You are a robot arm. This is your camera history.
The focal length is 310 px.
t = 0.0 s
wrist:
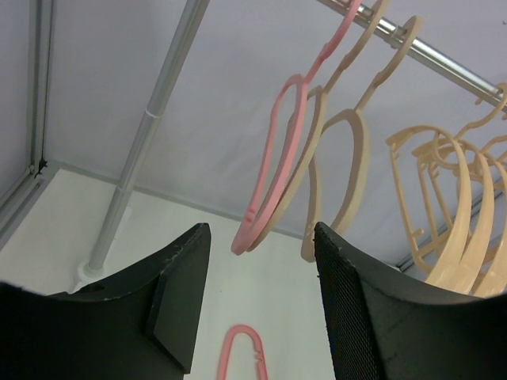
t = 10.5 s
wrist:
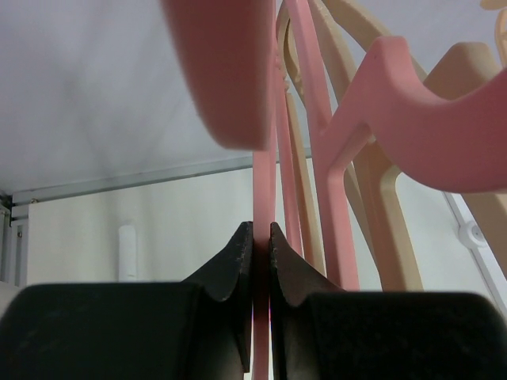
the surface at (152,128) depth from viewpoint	53 cm
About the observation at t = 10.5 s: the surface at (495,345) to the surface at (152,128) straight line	55 cm
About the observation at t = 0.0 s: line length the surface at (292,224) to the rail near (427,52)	68 cm
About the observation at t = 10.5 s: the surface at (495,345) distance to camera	3 cm
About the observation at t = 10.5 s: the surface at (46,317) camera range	3 cm
